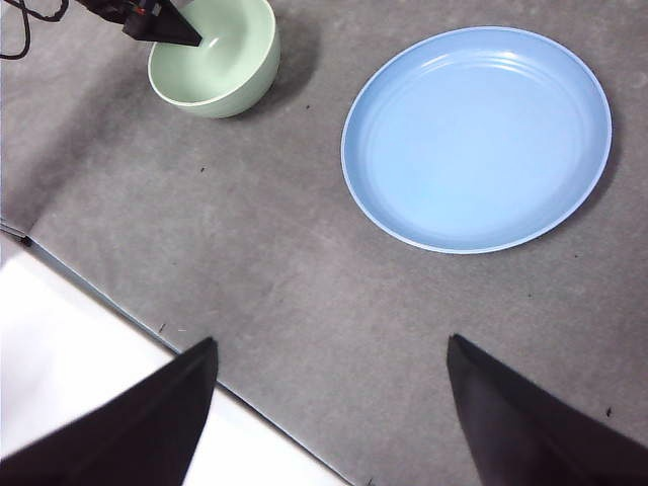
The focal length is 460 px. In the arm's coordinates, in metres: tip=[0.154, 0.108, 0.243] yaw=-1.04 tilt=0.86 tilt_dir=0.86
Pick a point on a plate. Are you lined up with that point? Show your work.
Plate: pixel (476, 138)
Where the gripper would land if lowered vertically: (442, 412)
Error right in the image ~ 0.048 m
Error up in the image ~ 0.208 m
Image right, in the arm's axes = (cos(yaw), sin(yaw)) = (cos(-1.04), sin(-1.04)) = (0.506, -0.862)
Image up, in the arm's axes = (-sin(yaw), cos(yaw)) = (0.862, 0.506)
Move = error right * image right + error up * image up = 0.048 * (0.506, -0.862) + 0.208 * (0.862, 0.506) = (0.204, 0.064) m
New position = tip + move = (0.154, 0.108) + (0.204, 0.064) = (0.358, 0.172) m
Length of the move = sqrt(0.204**2 + 0.064**2) = 0.214 m
Lined up (within 0.02 m)? 0.214 >= 0.02, so no
